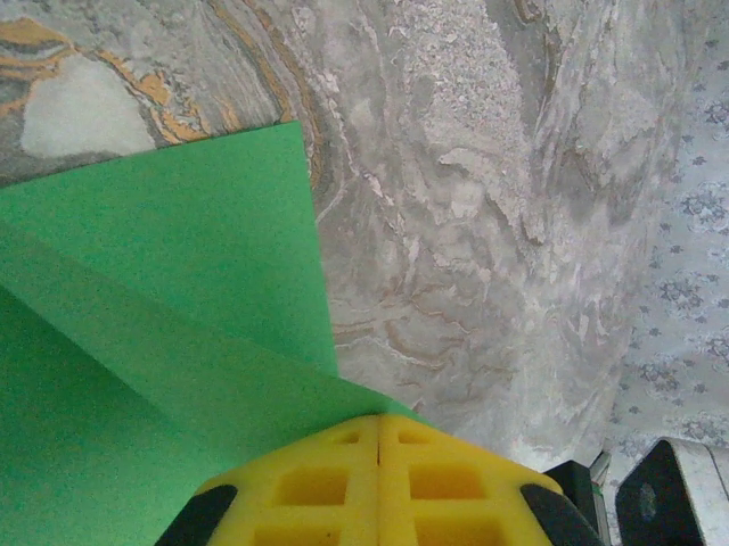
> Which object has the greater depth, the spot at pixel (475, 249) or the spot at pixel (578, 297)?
spot at pixel (578, 297)
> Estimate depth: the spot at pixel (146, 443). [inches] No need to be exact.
4
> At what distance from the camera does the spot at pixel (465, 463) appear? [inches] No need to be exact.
3
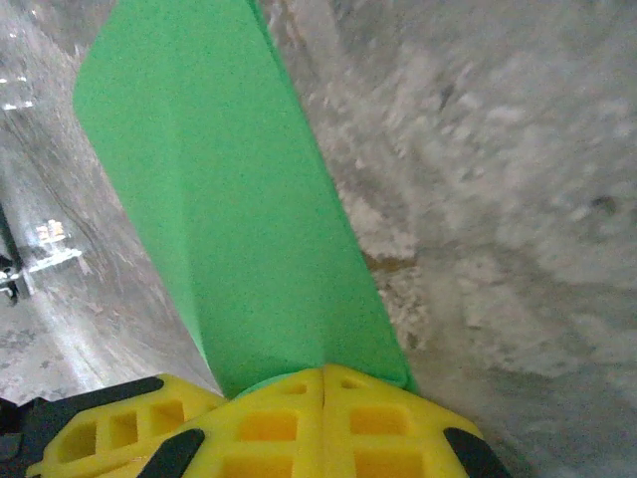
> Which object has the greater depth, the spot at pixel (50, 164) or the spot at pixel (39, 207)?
spot at pixel (39, 207)
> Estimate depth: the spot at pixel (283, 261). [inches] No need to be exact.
3
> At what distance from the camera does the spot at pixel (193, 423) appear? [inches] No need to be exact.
3
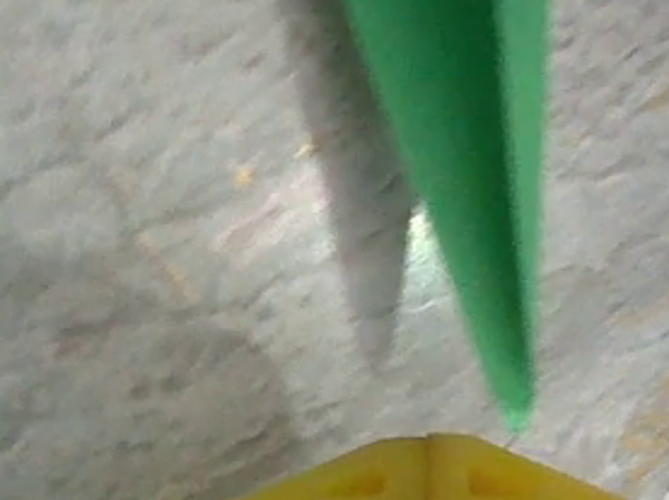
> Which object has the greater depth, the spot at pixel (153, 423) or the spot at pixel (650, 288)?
spot at pixel (650, 288)
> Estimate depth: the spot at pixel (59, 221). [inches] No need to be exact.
3
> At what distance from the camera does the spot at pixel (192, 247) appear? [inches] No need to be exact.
4
